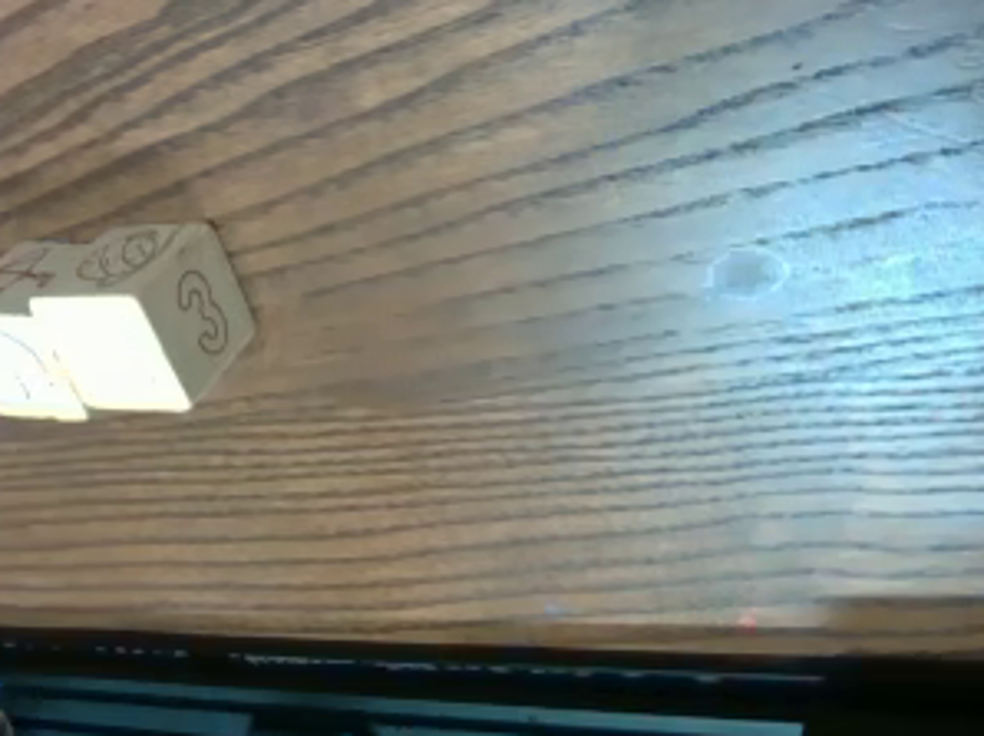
i wonder if the cream cube at x=143, y=315 is wider than 8cm
A. Yes
B. No
Answer: B. No
I want to know how far the cream cube at x=143, y=315 is from the camera.
A. 35.0cm
B. 56.8cm
C. 92.3cm
D. 21.5cm
Answer: D. 21.5cm
